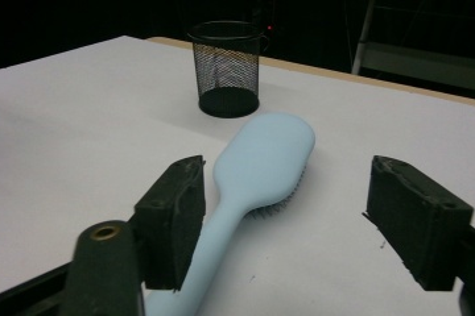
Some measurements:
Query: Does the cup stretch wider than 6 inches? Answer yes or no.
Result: No.
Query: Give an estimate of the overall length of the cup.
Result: 4.9 inches.
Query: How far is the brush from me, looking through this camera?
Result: 9.4 inches.
